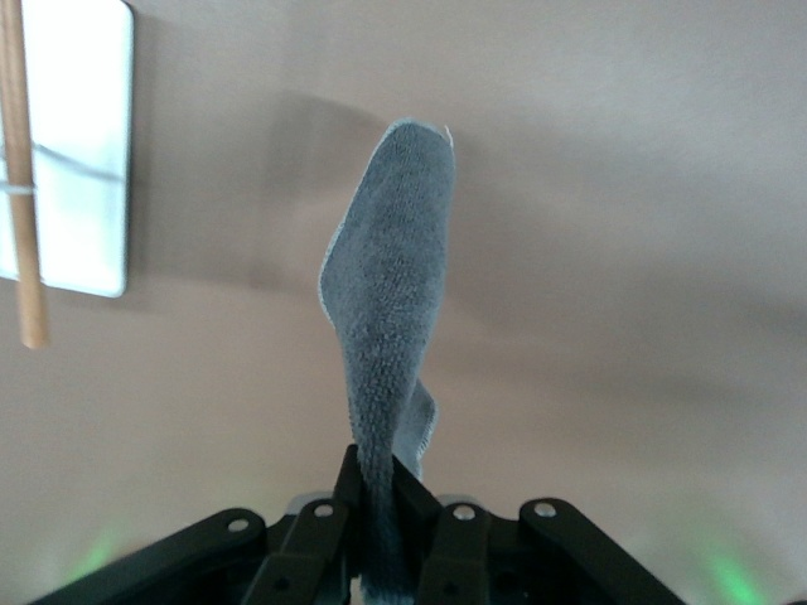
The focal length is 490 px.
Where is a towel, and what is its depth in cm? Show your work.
Pixel: (382, 277)
Endpoints: (361, 581), (394, 123)
Size in pixels = sqrt((394 - 361)^2 + (581 - 123)^2) = 459 px
Physical size ≈ 14.2 cm
Depth = focal length * physical size / size in pixels = 490 * 14.2 / 459 = 15.2 cm
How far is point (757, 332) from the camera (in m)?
0.53
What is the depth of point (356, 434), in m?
0.13
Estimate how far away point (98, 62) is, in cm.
35.4
